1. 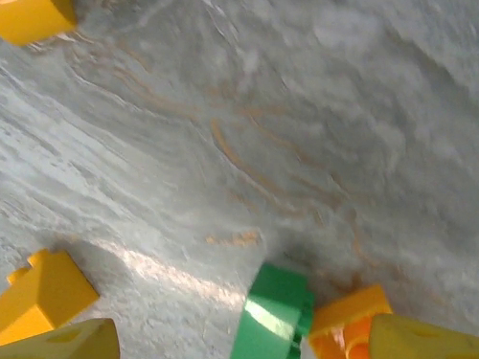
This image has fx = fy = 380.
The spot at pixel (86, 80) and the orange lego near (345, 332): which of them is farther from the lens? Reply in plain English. The spot at pixel (86, 80) sits farther back.
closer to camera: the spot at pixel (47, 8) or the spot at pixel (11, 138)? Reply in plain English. That would be the spot at pixel (47, 8).
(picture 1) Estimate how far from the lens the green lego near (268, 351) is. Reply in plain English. I'd estimate 0.126 m.
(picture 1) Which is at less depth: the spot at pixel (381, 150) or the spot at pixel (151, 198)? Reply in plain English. The closer one is the spot at pixel (381, 150).
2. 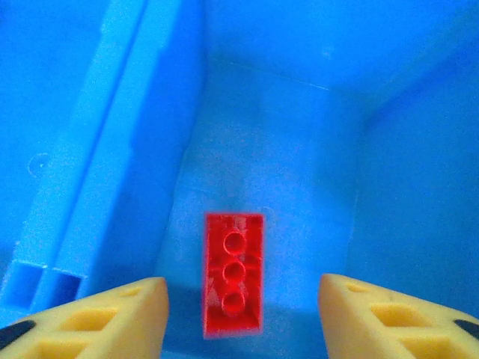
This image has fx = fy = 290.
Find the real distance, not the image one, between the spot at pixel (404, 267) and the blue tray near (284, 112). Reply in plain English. It comes to 0.129 m.
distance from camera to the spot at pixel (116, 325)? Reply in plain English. I'd estimate 0.063 m.
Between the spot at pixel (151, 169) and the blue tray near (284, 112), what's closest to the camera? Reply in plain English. The spot at pixel (151, 169) is in front.
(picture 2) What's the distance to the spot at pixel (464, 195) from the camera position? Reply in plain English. Estimated at 0.122 m.
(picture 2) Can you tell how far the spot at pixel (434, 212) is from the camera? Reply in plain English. Approximately 0.136 m.
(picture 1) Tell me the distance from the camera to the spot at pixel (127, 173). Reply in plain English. The camera is 0.165 m from the spot at pixel (127, 173).
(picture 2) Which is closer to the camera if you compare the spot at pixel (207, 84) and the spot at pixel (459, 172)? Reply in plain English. The spot at pixel (459, 172) is in front.
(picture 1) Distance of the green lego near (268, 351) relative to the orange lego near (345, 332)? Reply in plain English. Roughly 0.029 m.
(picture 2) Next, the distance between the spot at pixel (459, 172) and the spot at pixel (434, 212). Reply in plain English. Around 0.021 m.
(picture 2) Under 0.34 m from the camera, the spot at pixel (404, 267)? Yes.
